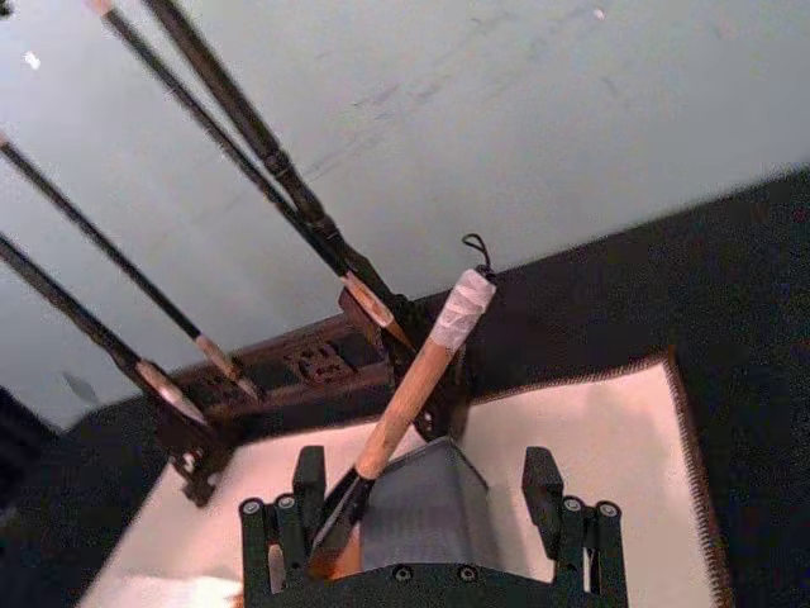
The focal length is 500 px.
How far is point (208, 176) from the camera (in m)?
0.465
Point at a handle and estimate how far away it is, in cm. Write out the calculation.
Pixel: (471, 297)
Endpoints: (409, 368), (435, 385)
Apparent span = √((435 − 409)² + (385 − 368)²) = 31 px
Physical span ≈ 1.3 cm
Depth = focal length × physical span / apparent span = 500 × 1.3 / 31 = 21.0 cm
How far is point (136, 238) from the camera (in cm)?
54.5
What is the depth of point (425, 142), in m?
0.389
